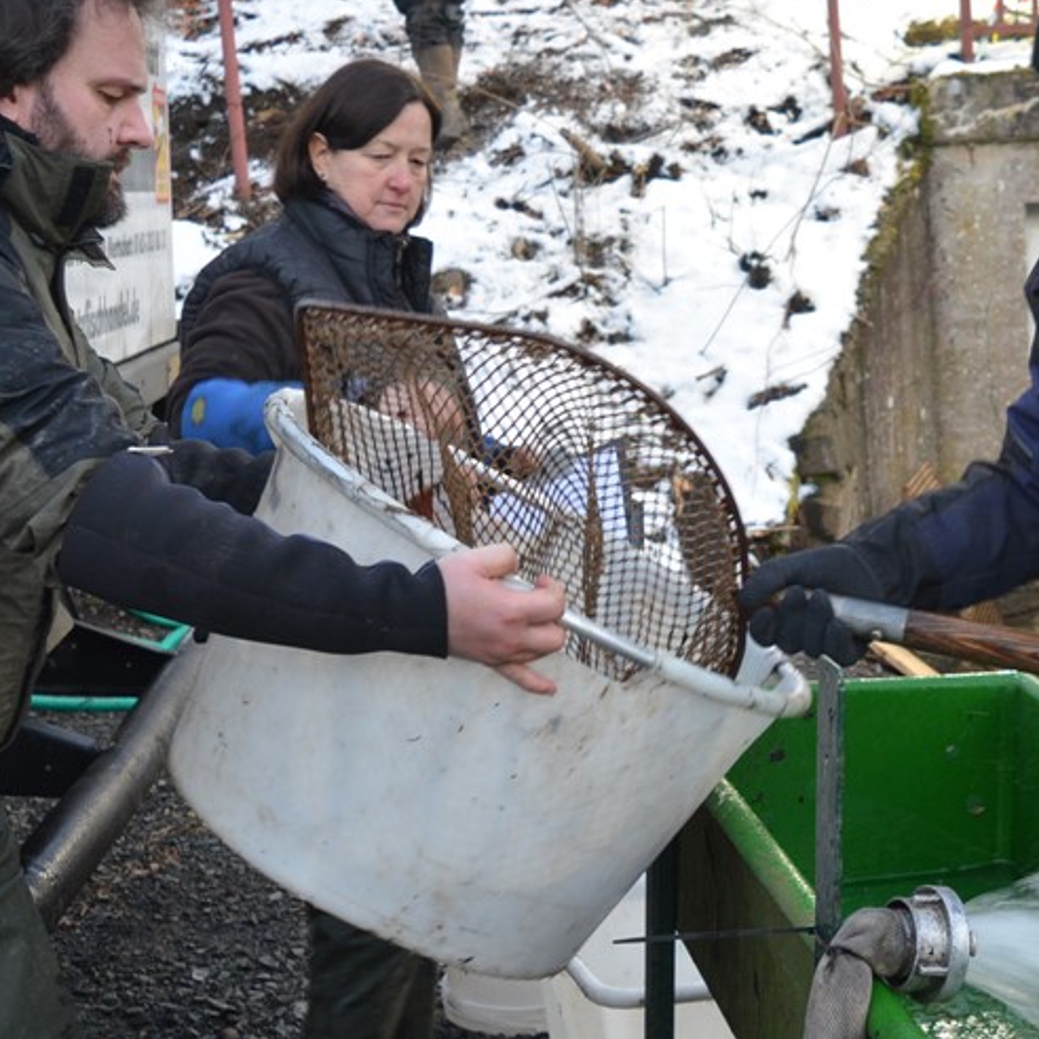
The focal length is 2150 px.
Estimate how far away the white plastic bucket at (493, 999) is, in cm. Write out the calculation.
Edges: (441, 998), (546, 1012)
True size ≈ 21.8 cm
Size in pixels = √((546 - 441)² + (1012 - 998)²) = 106 px
Depth = focal length · true size / size in pixels = 2150 · 21.8 / 106 = 442.2 cm
